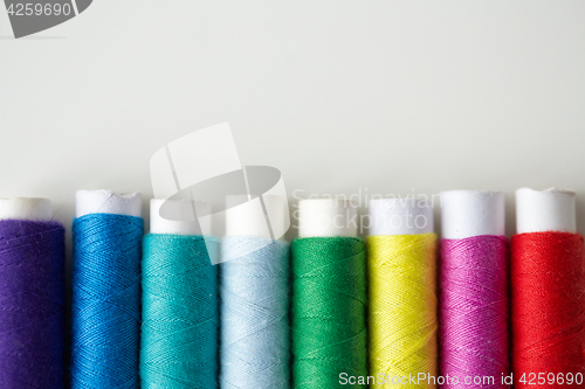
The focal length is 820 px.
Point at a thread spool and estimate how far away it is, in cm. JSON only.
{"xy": [473, 289], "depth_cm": 16.4}
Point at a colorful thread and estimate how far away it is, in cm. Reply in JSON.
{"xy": [401, 307], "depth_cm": 16.4}
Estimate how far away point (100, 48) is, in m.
0.18
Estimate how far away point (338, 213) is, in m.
0.17
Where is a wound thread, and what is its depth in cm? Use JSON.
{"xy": [105, 300], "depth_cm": 16.2}
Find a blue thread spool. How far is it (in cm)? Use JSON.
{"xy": [255, 298], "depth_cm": 16.4}
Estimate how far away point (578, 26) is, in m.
0.18
